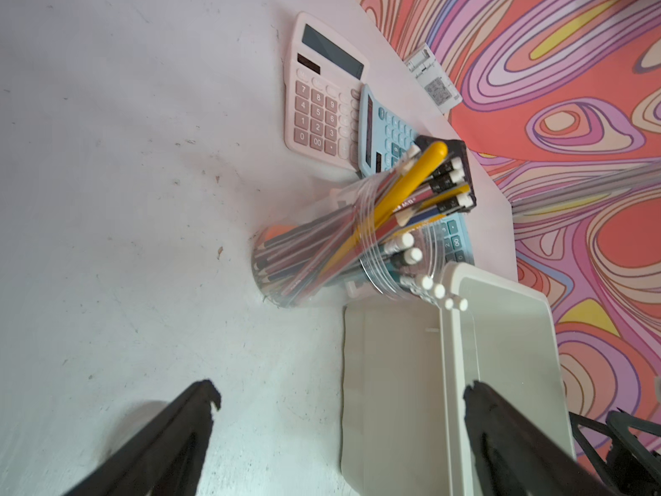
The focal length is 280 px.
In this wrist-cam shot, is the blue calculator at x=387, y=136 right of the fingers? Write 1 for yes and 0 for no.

1

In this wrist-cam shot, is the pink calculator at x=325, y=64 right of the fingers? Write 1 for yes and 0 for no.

0

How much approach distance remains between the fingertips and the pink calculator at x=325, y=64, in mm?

333

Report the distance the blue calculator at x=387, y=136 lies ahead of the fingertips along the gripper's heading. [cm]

36.7

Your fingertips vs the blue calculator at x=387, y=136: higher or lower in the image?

lower

